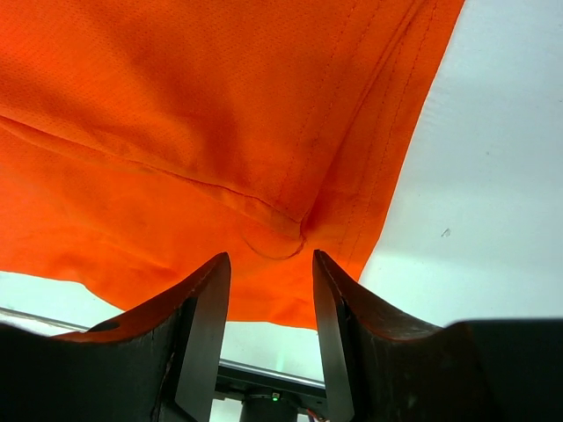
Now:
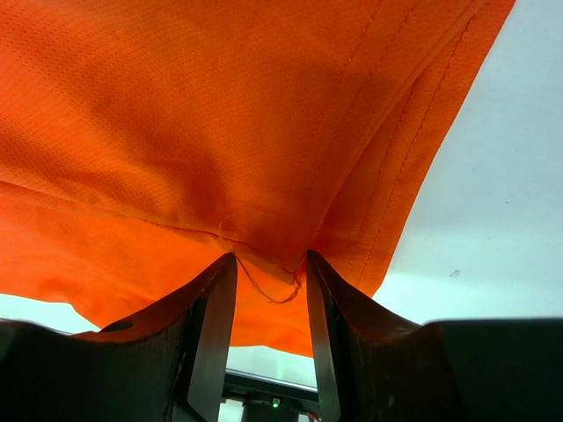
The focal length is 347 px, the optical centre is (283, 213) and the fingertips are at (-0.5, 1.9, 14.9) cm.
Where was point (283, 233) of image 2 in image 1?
[290, 185]
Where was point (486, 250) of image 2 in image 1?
[473, 206]
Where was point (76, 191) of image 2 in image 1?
[109, 141]
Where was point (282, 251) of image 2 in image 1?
[290, 202]
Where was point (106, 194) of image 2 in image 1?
[135, 145]
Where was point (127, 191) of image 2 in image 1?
[154, 142]
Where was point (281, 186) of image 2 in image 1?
[290, 139]
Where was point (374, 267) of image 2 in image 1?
[372, 219]
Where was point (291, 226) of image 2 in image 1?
[298, 180]
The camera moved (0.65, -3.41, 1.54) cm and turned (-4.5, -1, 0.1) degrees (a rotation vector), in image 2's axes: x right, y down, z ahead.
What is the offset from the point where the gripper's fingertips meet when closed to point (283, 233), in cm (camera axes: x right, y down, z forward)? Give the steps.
Same point in image 1: (290, 185)
Lens distortion: small
Corrected for the turn = (290, 185) rotated by (4.5, 1, -0.1) degrees = (296, 157)
Disparity in y = 157 - 233 = -76 px
Pixels from centre = 157 - 213 = -56 px
Depth = (focal length × move down - pixels from centre × move ahead) / disparity = (347 × (-3.41) - (-56) × 1.54) / (-76) = (-1183.27 - (-86.24)) / (-76) = -1097.03 / (-76) = 14.4 cm
Right of the camera = (x - centre x) × depth / focal length = (283 - 283) × 14.4 / 347 = 0.0 cm
Down from the camera = (y - centre y) × depth / focal length = (233 - 213) × 14.4 / 347 = 0.8 cm
Offset = (right, down, depth) - fingertips = (0.0, 0.8, 14.4) - (-0.5, 1.9, 14.9) = (0.5, -1.1, -0.5) cm
Between the fingers? maybe
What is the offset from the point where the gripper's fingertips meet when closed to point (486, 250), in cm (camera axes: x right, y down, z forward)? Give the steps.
Same point in image 1: (473, 206)
Lens distortion: small
Corrected for the turn = (473, 206) rotated by (4.5, 1, -0.1) degrees = (482, 178)
Disparity in y = 178 - 250 = -72 px
Pixels from centre = 178 - 213 = -35 px
Depth = (focal length × move down - pixels from centre × move ahead) / disparity = (347 × (-3.41) - (-35) × 1.54) / (-72) = (-1183.27 - (-53.9)) / (-72) = -1129.37 / (-72) = 15.7 cm
Right of the camera = (x - centre x) × depth / focal length = (486 - 283) × 15.7 / 347 = 9.2 cm
Down from the camera = (y - centre y) × depth / focal length = (250 - 213) × 15.7 / 347 = 1.7 cm
Offset = (right, down, depth) - fingertips = (9.2, 1.7, 15.7) - (-0.5, 1.9, 14.9) = (9.7, -0.2, 0.8) cm
Between the fingers? no
